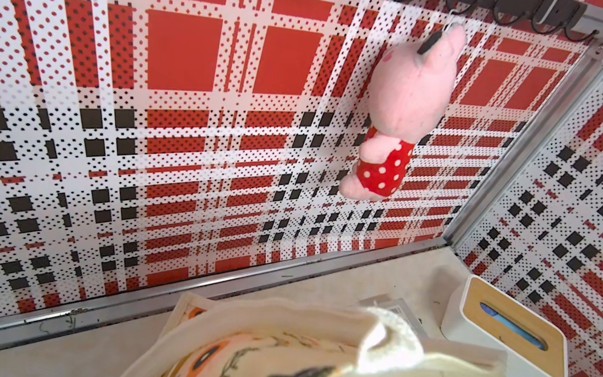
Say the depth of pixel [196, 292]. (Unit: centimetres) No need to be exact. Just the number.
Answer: 53
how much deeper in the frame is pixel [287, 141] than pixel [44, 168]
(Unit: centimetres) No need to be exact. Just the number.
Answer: 14
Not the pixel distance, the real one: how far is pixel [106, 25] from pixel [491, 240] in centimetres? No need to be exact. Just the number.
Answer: 84
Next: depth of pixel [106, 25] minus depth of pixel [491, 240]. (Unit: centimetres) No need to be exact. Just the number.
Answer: -53
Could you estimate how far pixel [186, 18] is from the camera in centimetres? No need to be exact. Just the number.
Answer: 31
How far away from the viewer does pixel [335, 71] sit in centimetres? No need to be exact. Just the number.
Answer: 44
